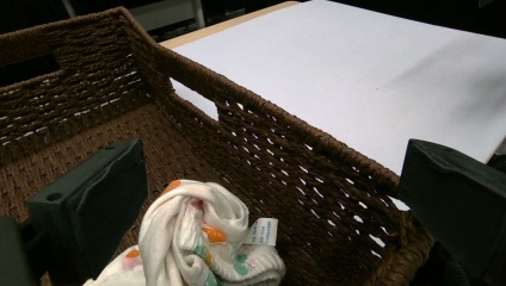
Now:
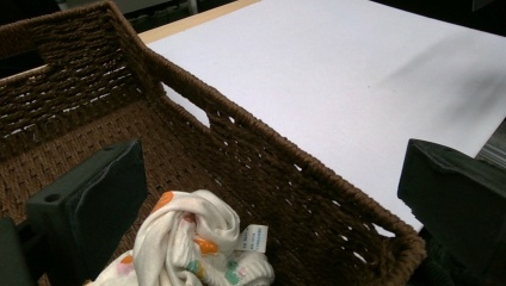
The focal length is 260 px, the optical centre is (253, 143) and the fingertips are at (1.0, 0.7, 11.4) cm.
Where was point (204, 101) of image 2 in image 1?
[213, 89]
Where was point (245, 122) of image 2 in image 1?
[253, 104]
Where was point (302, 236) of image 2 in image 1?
[314, 226]
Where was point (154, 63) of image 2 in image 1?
[164, 58]
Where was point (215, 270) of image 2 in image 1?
[223, 261]
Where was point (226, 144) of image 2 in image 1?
[234, 135]
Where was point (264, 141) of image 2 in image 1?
[273, 122]
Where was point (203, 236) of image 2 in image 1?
[211, 224]
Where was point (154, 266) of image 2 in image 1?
[160, 247]
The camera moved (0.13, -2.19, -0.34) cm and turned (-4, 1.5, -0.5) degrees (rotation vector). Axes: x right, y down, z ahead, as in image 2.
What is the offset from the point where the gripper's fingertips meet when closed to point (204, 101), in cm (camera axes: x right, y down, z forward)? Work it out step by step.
Same point in image 1: (213, 89)
Lens distortion: small
With the camera's turn undone = (213, 89) rotated by (4, -1.5, 0.5) degrees = (206, 69)
Shift in y = 69 - 101 = -32 px
Pixels from centre = 69 - 143 = -74 px
Depth = (focal length * move down - pixels from centre * move ahead) / shift = (260 * (-2.19) - (-74) * (-0.34)) / (-32) = (-569.4 - 25.16) / (-32) = -594.56 / (-32) = 18.6 cm
Right of the camera = (x - centre x) * depth / focal length = (204 - 253) * 18.6 / 260 = -3.5 cm
Down from the camera = (y - centre y) * depth / focal length = (101 - 143) * 18.6 / 260 = -3.0 cm
Offset = (right, down, depth) - fingertips = (-3.5, -3.0, 18.6) - (1.0, 0.7, 11.4) = (-4.5, -3.7, 7.2) cm
If I closed now, would that point be between the fingertips? no
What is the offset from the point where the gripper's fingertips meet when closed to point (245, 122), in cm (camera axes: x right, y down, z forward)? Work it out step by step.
Same point in image 1: (253, 104)
Lens distortion: small
With the camera's turn undone = (253, 104) rotated by (4, -1.5, 0.5) degrees = (247, 85)
Shift in y = 85 - 122 = -37 px
Pixels from centre = 85 - 143 = -58 px
Depth = (focal length * move down - pixels from centre * move ahead) / shift = (260 * (-2.19) - (-58) * (-0.34)) / (-37) = (-569.4 - 19.72) / (-37) = -589.12 / (-37) = 15.9 cm
Right of the camera = (x - centre x) * depth / focal length = (245 - 253) * 15.9 / 260 = -0.5 cm
Down from the camera = (y - centre y) * depth / focal length = (122 - 143) * 15.9 / 260 = -1.3 cm
Offset = (right, down, depth) - fingertips = (-0.5, -1.3, 15.9) - (1.0, 0.7, 11.4) = (-1.5, -2.0, 4.5) cm
If I closed now, would that point be between the fingertips? no
